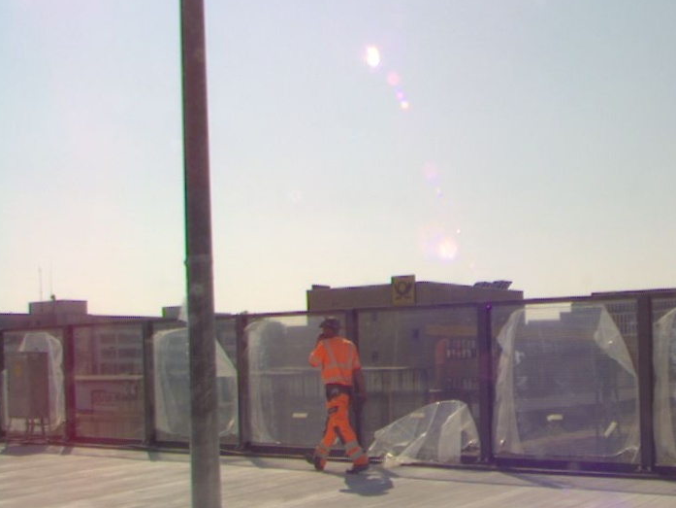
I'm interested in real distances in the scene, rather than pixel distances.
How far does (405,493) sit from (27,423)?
9.28 meters

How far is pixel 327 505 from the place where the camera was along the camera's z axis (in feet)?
27.9

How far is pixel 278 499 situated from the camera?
29.7 ft

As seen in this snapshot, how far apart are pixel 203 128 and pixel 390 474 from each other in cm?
459

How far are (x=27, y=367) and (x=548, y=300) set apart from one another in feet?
30.0

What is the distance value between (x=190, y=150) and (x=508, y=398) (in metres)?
5.02

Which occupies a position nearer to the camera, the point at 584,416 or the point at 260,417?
the point at 584,416

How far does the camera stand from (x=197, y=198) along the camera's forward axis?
23.5 feet

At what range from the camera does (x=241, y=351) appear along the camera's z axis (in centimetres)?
1338

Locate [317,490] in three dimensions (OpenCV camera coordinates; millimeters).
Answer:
(-200, 2259, 9503)

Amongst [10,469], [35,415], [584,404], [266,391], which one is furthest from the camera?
[35,415]

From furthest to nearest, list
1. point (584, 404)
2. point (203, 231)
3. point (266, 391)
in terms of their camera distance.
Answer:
point (266, 391) → point (584, 404) → point (203, 231)

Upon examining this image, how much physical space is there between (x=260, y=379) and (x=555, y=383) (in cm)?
460

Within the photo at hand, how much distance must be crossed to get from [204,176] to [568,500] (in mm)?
4024

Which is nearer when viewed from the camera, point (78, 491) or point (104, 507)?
point (104, 507)

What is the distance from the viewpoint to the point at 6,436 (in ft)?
54.3

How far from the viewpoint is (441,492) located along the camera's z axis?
892cm

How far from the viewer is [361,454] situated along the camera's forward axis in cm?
1043

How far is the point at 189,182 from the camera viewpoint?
717 cm

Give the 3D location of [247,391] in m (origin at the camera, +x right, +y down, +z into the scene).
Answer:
(-1.19, 1.82, 13.30)

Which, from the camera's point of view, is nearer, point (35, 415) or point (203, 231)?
point (203, 231)

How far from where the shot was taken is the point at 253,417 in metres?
13.1

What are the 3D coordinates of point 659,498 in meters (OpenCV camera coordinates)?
(2.78, 2.04, 7.83)
